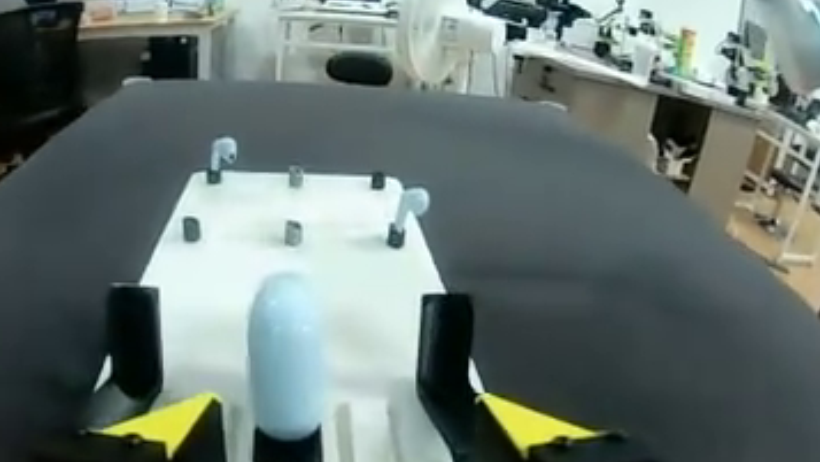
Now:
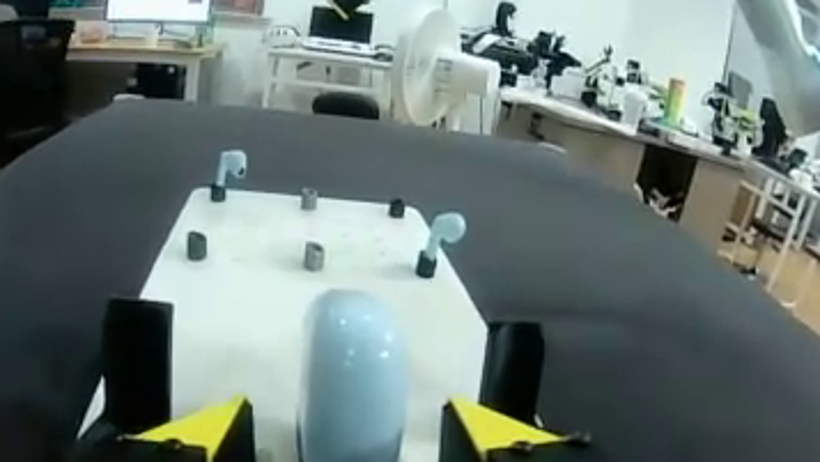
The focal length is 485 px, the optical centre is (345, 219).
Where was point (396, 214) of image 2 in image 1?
[377, 187]
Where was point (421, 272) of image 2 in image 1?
[392, 243]
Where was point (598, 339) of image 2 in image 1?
[561, 304]
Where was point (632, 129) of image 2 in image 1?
[644, 80]
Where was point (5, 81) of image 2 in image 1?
[18, 67]
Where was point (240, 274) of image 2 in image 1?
[231, 252]
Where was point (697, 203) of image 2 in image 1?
[712, 153]
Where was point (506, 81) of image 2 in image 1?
[515, 35]
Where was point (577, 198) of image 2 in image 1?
[569, 160]
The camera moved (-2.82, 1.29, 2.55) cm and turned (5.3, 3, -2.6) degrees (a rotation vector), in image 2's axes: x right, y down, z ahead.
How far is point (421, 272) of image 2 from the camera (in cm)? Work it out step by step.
Same point in image 1: (392, 243)
Lens distortion: small
Corrected for the turn = (392, 243) rotated by (-5.3, -3, 2.6) degrees = (365, 290)
Shift in x = 365 − 421 = -56 px
Pixels from centre = 365 − 345 = 20 px
Depth = (focal length × move right − pixels from centre × move ahead) ÷ shift = (485 × (-2.82) − 20 × 2.55) ÷ (-56) = (-1367.7 − 51) ÷ (-56) = -1418.7 ÷ (-56) = 25.3 cm
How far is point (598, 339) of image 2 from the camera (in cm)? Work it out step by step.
Same point in image 1: (561, 304)
Lens distortion: too large to triangulate
Depth ≈ 22.5 cm
